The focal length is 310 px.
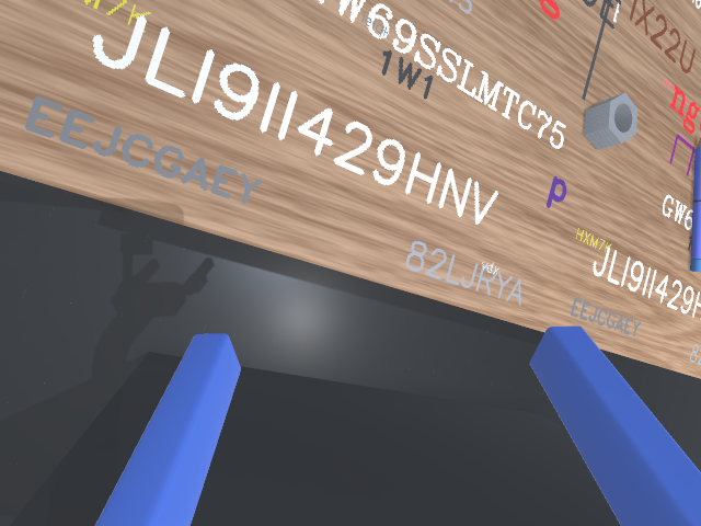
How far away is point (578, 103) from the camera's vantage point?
0.235 metres

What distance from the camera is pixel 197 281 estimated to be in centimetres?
83.9

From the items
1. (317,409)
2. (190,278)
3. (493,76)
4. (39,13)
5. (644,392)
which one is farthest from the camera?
(644,392)

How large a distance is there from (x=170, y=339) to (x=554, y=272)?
0.891m

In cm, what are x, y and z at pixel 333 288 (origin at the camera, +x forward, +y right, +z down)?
(97.5, -5.4, 8.2)

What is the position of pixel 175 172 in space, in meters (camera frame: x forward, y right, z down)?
(0.145, -0.083, -0.043)

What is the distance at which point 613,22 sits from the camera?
243mm

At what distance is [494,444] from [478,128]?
0.954 meters

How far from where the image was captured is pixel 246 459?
511 mm

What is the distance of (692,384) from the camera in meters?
1.753

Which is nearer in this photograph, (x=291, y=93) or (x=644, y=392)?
(x=291, y=93)

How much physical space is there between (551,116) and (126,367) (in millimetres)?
996

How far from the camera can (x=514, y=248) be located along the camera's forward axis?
22.1 cm

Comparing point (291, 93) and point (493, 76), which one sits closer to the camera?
point (291, 93)

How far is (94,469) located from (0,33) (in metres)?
0.503

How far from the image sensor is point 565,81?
9.00 inches

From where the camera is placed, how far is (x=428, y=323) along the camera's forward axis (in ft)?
3.633
